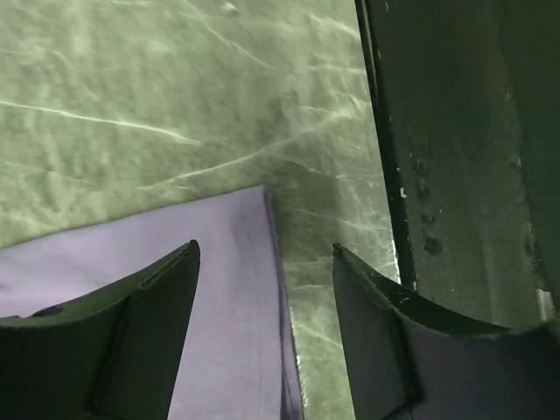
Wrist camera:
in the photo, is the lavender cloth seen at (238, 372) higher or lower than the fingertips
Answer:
In the photo, the lavender cloth seen at (238, 372) appears lower than the fingertips.
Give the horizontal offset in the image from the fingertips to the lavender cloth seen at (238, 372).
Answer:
Roughly 0.7 inches left for the lavender cloth seen at (238, 372).
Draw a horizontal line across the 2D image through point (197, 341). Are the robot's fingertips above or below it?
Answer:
In the 2D image, the robot's fingertips are above point (197, 341).
